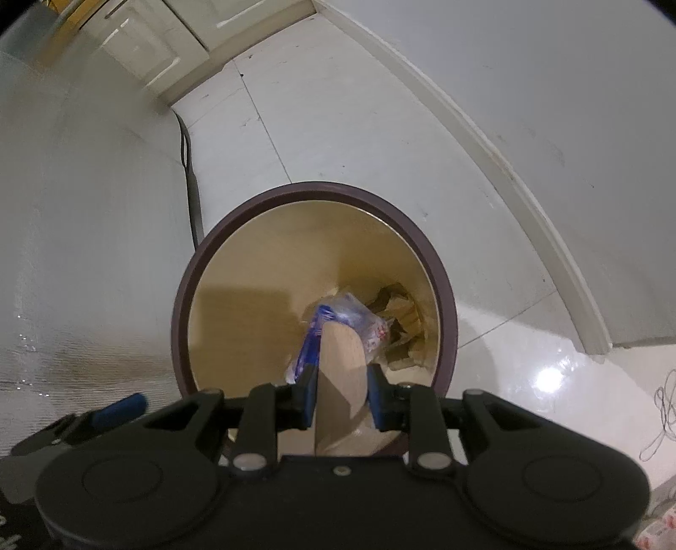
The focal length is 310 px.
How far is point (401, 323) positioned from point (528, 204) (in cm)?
25.0

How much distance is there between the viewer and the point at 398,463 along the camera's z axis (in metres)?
0.057

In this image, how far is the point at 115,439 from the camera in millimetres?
53

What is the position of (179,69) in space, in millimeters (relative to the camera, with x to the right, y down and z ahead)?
(-477, -644, 640)

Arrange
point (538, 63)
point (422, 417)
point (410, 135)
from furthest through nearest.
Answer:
point (410, 135)
point (538, 63)
point (422, 417)

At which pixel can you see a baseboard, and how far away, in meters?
(527,203), 0.378 meters

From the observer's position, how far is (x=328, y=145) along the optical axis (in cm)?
54.3

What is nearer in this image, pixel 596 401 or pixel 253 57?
pixel 596 401

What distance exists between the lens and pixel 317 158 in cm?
54.4

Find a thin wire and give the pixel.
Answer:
(663,415)

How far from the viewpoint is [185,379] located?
0.799 ft

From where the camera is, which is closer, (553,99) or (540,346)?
(553,99)

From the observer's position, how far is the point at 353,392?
12.3 cm

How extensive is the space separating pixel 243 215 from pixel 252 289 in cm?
9.7

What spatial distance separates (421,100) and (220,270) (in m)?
0.489

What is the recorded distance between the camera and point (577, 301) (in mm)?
349

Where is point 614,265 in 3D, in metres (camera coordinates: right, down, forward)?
(0.298, -0.031, 0.253)

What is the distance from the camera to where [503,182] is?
41.4 cm

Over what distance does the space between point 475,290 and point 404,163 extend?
24.2 centimetres

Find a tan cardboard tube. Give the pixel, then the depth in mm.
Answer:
[342, 376], 129 mm
